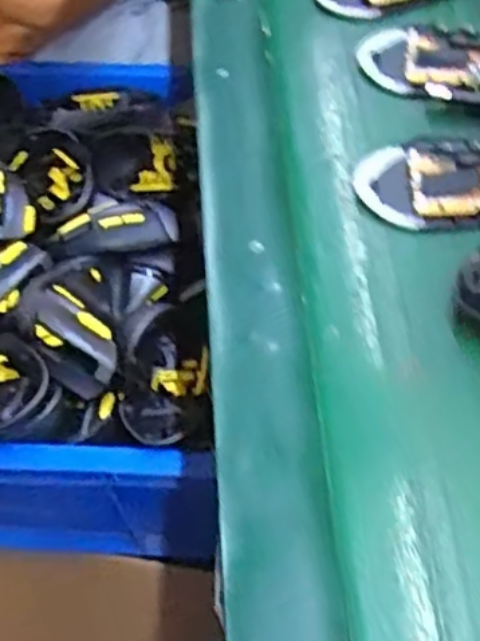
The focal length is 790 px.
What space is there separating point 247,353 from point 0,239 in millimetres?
339

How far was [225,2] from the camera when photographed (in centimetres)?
58.1

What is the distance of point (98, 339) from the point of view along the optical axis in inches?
22.75

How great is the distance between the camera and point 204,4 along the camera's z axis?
0.578 meters

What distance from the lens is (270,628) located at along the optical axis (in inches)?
12.51

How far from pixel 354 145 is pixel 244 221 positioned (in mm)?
93

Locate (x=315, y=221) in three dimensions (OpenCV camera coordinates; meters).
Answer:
(0.044, -0.056, 0.456)

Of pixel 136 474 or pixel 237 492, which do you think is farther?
pixel 136 474

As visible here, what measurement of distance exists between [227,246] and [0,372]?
0.235 m

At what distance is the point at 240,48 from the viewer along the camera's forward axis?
0.548 meters

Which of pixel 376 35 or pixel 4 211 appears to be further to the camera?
pixel 4 211

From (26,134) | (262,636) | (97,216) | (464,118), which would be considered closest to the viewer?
(262,636)

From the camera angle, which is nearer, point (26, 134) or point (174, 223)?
point (174, 223)

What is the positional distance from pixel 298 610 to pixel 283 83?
0.348 meters

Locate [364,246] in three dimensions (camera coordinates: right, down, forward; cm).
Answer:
(7.0, -4.2, 44.5)

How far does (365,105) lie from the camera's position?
0.512 metres

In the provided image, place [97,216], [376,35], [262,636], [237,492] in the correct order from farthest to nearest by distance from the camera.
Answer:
[97,216]
[376,35]
[237,492]
[262,636]

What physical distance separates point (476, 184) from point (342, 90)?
0.403 feet

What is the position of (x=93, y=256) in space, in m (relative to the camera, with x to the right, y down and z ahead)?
(-0.115, -0.050, 0.639)

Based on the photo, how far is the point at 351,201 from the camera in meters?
0.461

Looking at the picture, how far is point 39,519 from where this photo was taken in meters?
0.686

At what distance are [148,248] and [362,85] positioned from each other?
224 millimetres

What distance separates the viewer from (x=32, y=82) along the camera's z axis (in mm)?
823
